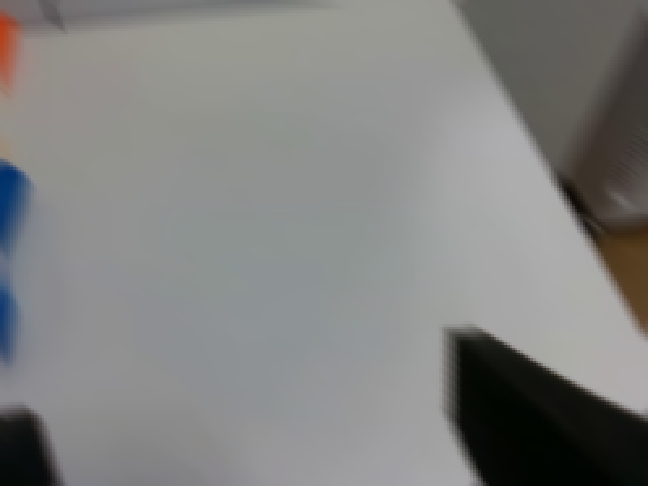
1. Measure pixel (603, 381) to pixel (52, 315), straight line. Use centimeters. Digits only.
33.7
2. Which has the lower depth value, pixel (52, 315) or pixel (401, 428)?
pixel (401, 428)
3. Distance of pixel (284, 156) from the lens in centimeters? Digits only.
40.9
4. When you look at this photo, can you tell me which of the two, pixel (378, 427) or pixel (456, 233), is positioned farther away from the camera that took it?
pixel (456, 233)
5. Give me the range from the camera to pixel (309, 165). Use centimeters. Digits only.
40.3
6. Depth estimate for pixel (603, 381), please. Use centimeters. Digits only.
29.5
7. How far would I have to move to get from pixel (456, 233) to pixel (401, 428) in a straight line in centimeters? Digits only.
14.3
